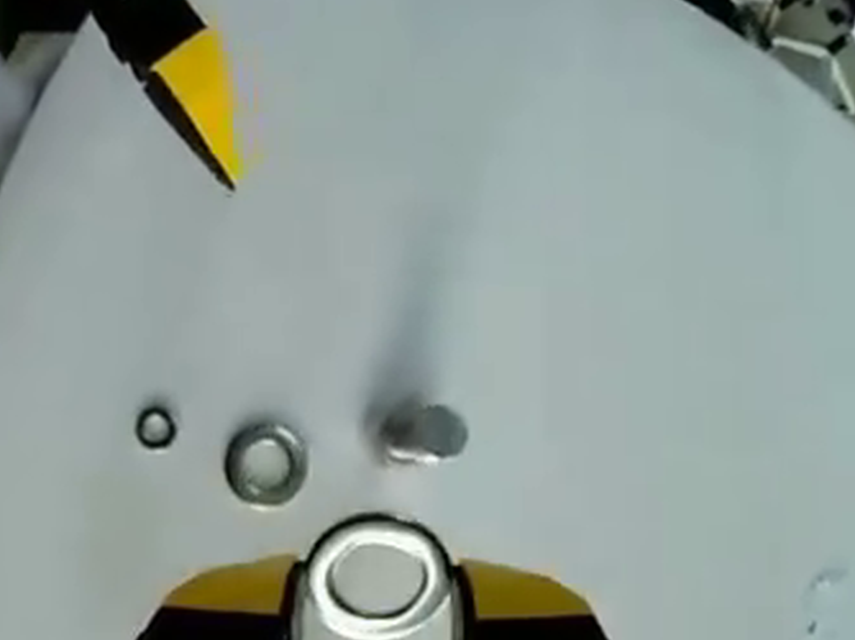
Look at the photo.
the small washer at (270, 439) aperture needed: 3.4 centimeters
